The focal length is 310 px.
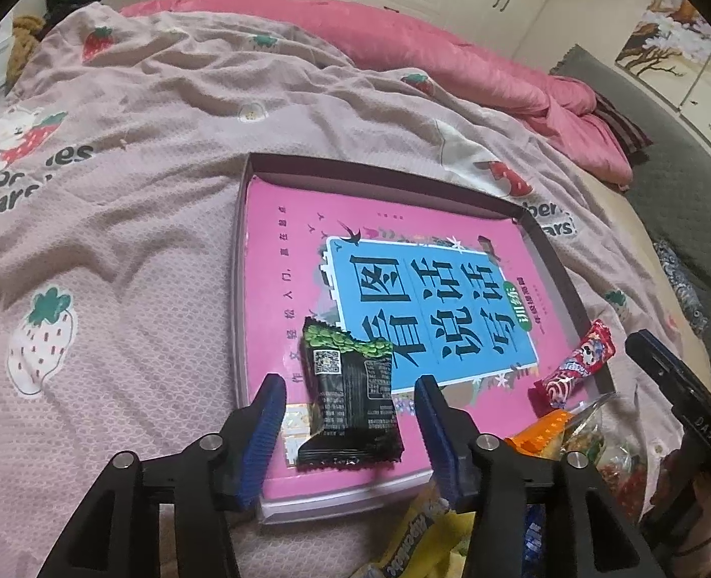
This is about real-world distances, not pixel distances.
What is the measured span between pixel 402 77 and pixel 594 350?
1.546 feet

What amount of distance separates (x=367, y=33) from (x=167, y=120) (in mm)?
469

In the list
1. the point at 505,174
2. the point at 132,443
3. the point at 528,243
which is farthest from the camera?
the point at 505,174

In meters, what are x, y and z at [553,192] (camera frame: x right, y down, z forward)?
(0.332, -0.166, 0.433)

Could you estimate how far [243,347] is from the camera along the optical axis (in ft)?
0.493

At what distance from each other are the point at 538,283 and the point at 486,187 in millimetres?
141

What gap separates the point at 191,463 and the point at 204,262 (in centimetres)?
13.7

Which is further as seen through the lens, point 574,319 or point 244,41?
point 244,41

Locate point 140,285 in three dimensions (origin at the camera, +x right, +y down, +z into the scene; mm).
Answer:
(-129, -4, 156)

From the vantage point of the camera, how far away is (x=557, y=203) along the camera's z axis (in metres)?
0.413

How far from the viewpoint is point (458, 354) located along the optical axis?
201 mm

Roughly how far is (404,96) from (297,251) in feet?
1.168

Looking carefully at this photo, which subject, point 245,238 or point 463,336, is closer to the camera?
point 245,238

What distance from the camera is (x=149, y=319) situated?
0.476ft

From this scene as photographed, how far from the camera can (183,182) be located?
197mm

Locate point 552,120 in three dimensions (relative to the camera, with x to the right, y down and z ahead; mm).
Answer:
(633, -552, 754)

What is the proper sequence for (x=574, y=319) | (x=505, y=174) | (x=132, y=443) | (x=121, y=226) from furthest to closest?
(x=505, y=174) → (x=574, y=319) → (x=121, y=226) → (x=132, y=443)

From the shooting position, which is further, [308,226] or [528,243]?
[528,243]

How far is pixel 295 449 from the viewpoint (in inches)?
5.35

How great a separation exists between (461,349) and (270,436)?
15.1cm

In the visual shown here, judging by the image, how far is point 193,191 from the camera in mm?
195

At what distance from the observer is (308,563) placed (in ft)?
0.343

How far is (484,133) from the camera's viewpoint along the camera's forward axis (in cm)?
42.0
